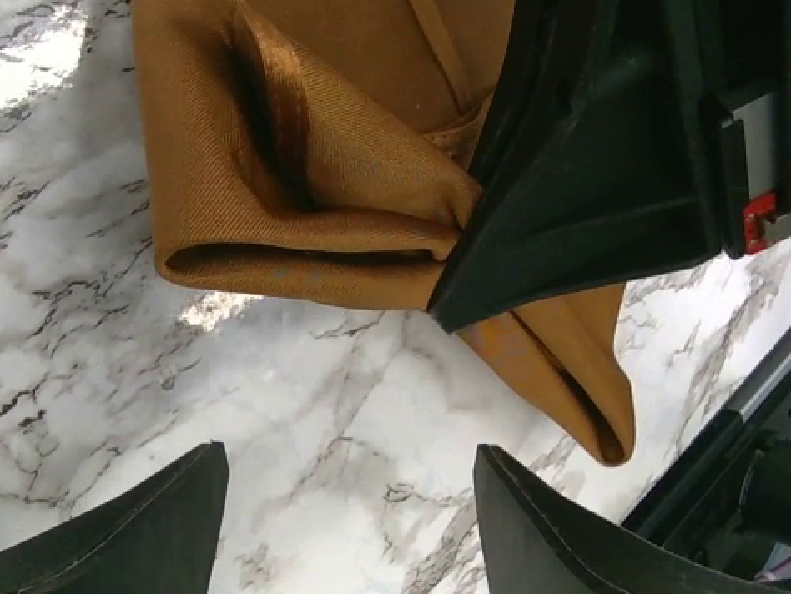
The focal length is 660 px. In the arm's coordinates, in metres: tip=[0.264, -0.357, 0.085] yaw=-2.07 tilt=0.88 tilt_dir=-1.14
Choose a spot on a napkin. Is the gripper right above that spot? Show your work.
Napkin: pixel (339, 156)
Spot straight below the gripper: (227, 401)
Gap right in the picture ≈ 0.008 m
Gap up in the picture ≈ 0.068 m
Picture right, in the arm's axes = (cos(yaw), sin(yaw)) = (cos(-2.07), sin(-2.07)) = (-0.479, -0.878)
Picture up, in the arm's axes = (-sin(yaw), cos(yaw)) = (0.878, -0.479)
Move = gap right · picture right + gap up · picture up = 0.008 · (-0.479, -0.878) + 0.068 · (0.878, -0.479) = (0.056, -0.040) m
Goal = tip + move = (0.264, -0.357) + (0.056, -0.040) = (0.320, -0.397) m
Length of the move = √(0.056² + (-0.040)²) = 0.069 m
Lined up (within 0.02 m)? 0.069 ≥ 0.02, so no
